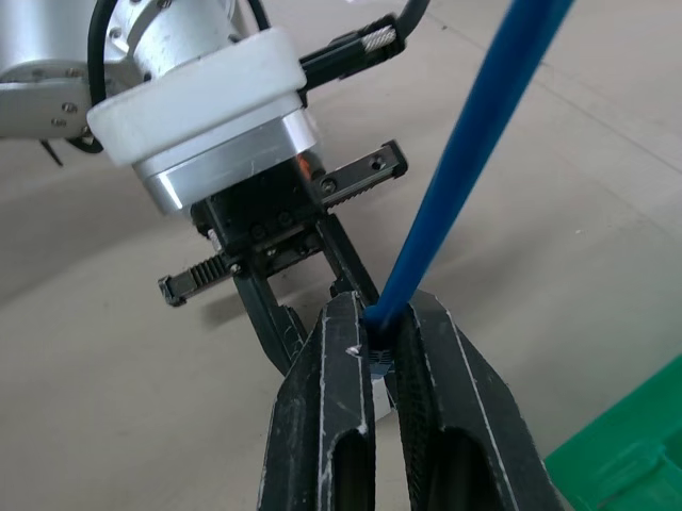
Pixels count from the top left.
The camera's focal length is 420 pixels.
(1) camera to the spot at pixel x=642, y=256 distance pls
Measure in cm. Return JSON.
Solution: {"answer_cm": 17.9}
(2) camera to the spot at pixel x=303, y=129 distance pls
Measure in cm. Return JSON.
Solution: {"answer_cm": 10.4}
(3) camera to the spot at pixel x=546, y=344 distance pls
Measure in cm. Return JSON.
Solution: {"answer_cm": 16.1}
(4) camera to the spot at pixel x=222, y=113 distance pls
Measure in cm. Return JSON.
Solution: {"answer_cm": 9.5}
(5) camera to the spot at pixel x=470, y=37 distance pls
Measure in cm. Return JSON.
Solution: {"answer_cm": 29.0}
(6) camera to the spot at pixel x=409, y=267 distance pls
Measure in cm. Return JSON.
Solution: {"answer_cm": 7.2}
